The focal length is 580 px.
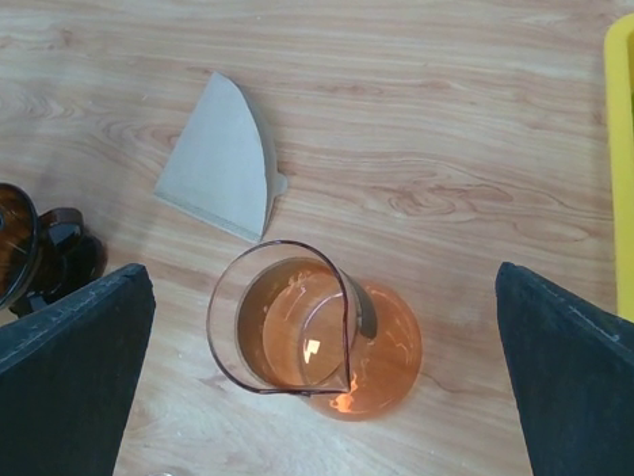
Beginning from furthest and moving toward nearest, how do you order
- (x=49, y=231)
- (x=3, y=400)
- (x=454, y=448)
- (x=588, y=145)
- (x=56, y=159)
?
1. (x=56, y=159)
2. (x=49, y=231)
3. (x=588, y=145)
4. (x=454, y=448)
5. (x=3, y=400)

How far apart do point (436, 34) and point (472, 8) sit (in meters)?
0.033

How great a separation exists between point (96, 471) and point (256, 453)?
0.289 metres

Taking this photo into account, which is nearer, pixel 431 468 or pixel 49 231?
pixel 431 468

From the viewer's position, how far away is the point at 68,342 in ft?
0.338

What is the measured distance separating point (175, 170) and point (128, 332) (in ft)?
1.197

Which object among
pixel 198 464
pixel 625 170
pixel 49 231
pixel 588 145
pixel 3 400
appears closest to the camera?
pixel 3 400

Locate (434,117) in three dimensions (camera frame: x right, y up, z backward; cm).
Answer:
(8.5, 8.8, -41.7)

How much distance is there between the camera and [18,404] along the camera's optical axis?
0.288 feet

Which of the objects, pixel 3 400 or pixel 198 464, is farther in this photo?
pixel 198 464

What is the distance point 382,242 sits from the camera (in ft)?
1.321

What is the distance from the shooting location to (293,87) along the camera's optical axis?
46.9cm

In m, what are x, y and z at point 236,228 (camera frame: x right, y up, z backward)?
(-0.061, 0.008, -0.446)

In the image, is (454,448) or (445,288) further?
(445,288)

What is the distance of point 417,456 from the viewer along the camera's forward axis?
1.162ft

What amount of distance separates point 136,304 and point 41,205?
1.469 feet

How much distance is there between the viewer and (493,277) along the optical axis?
1.209 feet

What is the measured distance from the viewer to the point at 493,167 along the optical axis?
1.280 ft

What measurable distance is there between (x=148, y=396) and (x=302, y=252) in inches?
8.36

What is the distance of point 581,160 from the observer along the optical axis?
37.0 centimetres

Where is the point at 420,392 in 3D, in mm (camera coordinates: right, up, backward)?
(64, -95, -365)

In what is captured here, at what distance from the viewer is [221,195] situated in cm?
45.4

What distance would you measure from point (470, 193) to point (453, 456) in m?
0.166
